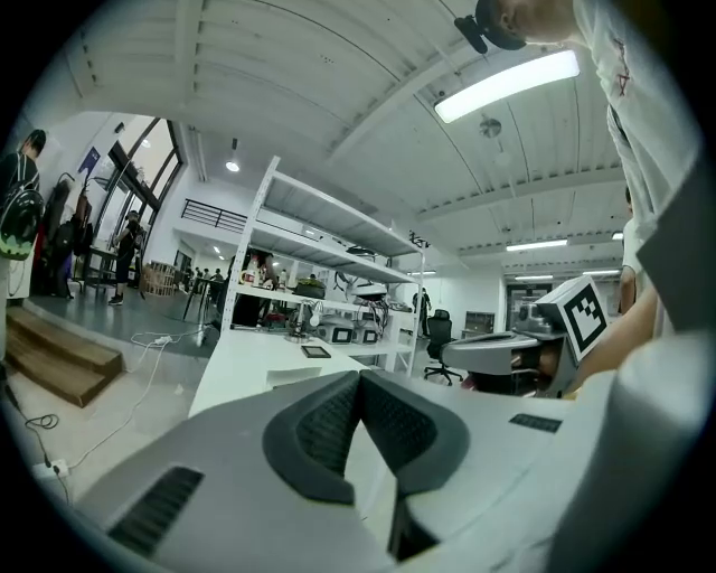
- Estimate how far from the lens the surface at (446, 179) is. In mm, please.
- Approx. 2006 mm
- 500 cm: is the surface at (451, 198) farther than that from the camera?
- No
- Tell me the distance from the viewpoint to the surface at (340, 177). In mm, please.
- Approx. 2055 mm
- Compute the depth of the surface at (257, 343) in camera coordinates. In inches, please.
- Approx. 29.6 in
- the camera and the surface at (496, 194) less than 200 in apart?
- Yes
